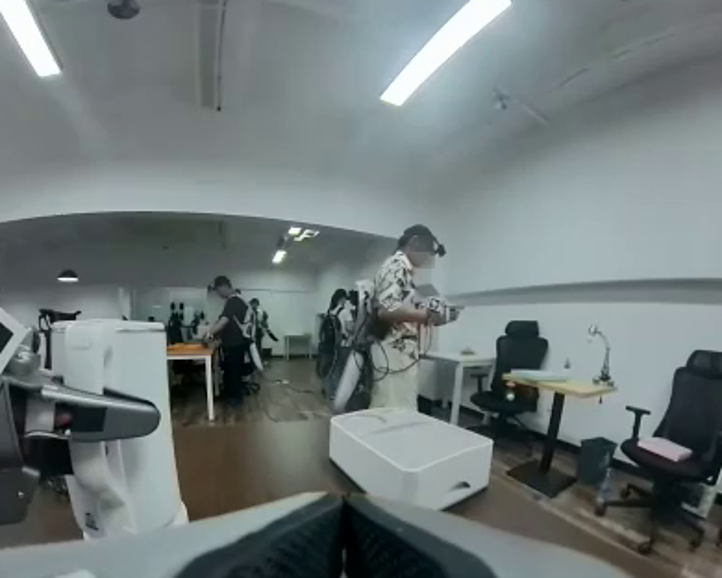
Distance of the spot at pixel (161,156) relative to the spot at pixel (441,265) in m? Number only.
3.28
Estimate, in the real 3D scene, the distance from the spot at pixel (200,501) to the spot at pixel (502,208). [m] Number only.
3.19
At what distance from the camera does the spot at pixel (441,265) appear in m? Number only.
3.52
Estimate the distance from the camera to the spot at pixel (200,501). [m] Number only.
0.30
